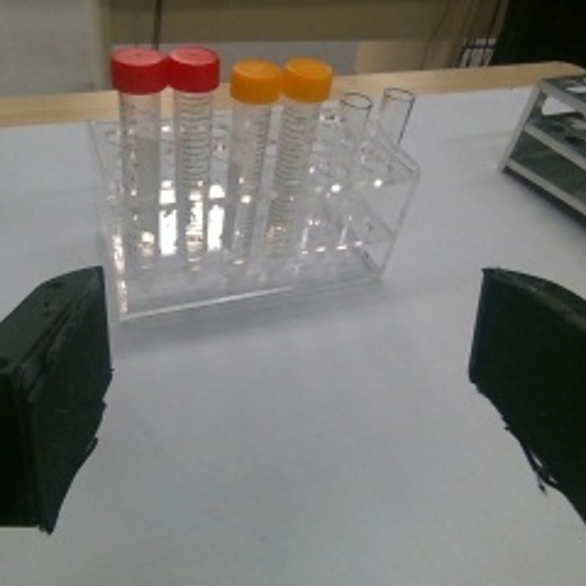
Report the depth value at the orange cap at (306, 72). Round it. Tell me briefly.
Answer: Approximately 22 centimeters.
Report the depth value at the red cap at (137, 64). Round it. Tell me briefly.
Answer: Approximately 19 centimeters.
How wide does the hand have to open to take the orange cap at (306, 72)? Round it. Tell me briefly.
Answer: 2 centimeters
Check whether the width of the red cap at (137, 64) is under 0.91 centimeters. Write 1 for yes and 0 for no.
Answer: 0
